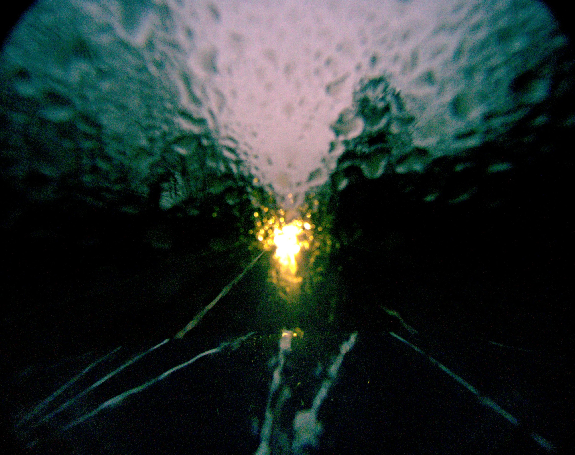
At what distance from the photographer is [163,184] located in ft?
47.0

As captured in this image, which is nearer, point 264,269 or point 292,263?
point 264,269

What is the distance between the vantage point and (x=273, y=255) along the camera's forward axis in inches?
472

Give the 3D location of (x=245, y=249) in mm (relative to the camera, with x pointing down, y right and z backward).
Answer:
(1536, -3334, -15436)

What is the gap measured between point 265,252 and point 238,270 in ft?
17.1

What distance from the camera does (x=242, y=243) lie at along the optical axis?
2182cm

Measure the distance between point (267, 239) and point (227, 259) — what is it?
1560 centimetres

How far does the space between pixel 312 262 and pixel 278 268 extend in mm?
1715

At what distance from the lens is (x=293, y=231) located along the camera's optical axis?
115 ft

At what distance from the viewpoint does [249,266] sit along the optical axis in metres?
8.97

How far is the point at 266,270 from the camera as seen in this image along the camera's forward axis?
791 cm

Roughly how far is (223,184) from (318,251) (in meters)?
22.9

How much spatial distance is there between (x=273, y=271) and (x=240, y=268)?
5.27 ft

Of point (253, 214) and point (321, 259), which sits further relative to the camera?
point (253, 214)

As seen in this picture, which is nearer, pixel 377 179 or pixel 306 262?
pixel 306 262

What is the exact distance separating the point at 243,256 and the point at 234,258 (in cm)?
62

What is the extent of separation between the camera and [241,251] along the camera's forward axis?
14.4m

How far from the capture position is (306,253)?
1182cm

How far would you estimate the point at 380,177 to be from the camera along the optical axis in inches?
1462

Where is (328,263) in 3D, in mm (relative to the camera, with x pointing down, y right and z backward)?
(1489, 1756, -8956)

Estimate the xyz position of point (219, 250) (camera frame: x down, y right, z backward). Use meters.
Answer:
(1.60, -5.40, -15.66)

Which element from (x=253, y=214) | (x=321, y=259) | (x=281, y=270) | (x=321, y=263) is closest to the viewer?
(x=281, y=270)

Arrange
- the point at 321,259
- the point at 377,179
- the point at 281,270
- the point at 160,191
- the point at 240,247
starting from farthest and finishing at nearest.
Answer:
1. the point at 377,179
2. the point at 240,247
3. the point at 160,191
4. the point at 321,259
5. the point at 281,270
